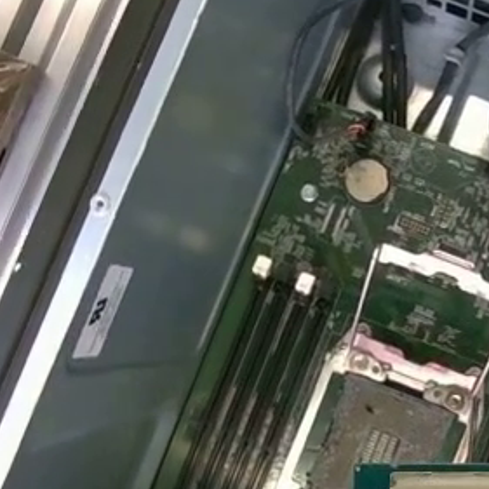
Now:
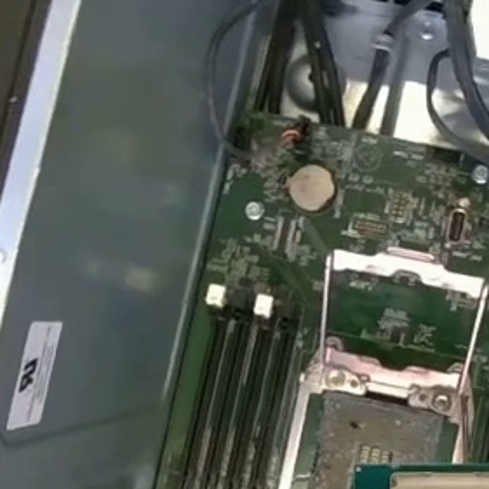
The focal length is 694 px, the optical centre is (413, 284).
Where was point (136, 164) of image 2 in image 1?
[220, 135]
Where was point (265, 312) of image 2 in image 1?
[305, 289]
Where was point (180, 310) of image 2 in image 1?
[225, 274]
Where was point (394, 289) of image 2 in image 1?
[427, 288]
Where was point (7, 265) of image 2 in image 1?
[110, 212]
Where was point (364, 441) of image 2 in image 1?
[376, 425]
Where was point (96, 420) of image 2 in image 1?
[140, 363]
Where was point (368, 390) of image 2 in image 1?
[387, 378]
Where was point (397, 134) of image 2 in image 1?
[453, 144]
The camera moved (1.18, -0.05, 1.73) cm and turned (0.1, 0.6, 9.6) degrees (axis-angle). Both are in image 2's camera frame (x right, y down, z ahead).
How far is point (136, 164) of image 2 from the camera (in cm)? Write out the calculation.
Same point in image 1: (220, 135)
Lens distortion: small
Without the rotation = (220, 135) rotated by (-0.1, -0.6, -9.6) degrees = (190, 171)
Parallax in x = 190 - 136 = 54 px
Pixels from centre = 190 - 413 = -223 px
Depth = (focal length × move right - pixels from centre × move ahead) / parallax = (694 × 1.18 - (-223) × 1.73) / 54 = (818.92 - (-385.79)) / 54 = 1204.71 / 54 = 22.3 cm
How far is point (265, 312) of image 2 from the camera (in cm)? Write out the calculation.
Same point in image 1: (305, 289)
Lens distortion: small
Without the rotation = (305, 289) rotated by (-0.1, -0.6, -9.6) degrees = (300, 309)
Parallax in x = 300 - 265 = 35 px
Pixels from centre = 300 - 413 = -113 px
Depth = (focal length × move right - pixels from centre × move ahead) / parallax = (694 × 1.18 - (-113) × 1.73) / 35 = (818.92 - (-195.49)) / 35 = 1014.41 / 35 = 29.0 cm
